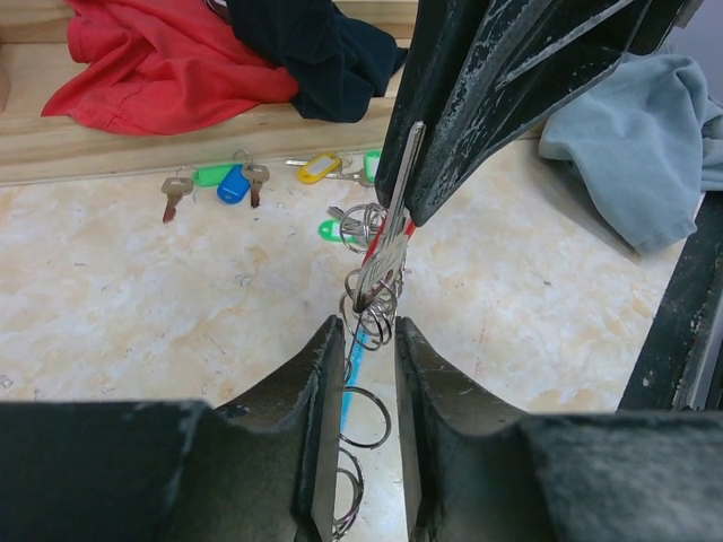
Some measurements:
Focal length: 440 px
**How far must you still advance to be level with the dark garment at (304, 44)? Answer in centimetres. No need to be exact. Just the number.**
22

**What left-right shift would put the TCP in line with the red cloth at (171, 61)? Answer in centimetres. No need to be exact. Just the number. Count right as positive.**
-15

**What is the lateral distance, with direction, from the gripper tips to the grey-blue cloth at (644, 137)? Answer in centimetres. No need to be exact. Just the number. Positive means right.**
26

**Determine whether the dark garment at (304, 44) is positioned to the right of the gripper in the frame.**
no

